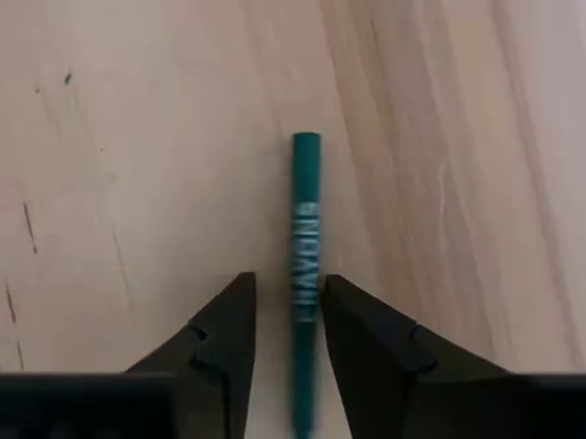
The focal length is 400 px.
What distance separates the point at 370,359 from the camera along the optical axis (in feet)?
0.25

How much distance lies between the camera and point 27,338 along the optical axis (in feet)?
0.31

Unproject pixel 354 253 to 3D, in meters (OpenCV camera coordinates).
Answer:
(0.016, 0.009, 0.104)

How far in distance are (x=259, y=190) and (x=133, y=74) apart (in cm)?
4.3

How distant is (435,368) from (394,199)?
51mm

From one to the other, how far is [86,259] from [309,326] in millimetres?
59

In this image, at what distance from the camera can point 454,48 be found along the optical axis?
10.6cm

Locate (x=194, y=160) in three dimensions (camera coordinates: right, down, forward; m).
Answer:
(-0.025, -0.015, 0.099)

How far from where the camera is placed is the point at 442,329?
0.11 metres

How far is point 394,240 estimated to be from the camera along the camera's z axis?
0.10 meters

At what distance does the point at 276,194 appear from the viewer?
0.10m

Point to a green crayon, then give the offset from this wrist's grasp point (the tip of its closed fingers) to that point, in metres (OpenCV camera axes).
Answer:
(303,244), offset (0.003, -0.013, -0.012)

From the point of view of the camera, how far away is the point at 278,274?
10.2 cm

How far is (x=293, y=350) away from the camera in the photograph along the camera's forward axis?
101 millimetres

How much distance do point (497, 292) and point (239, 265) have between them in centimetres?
6.8
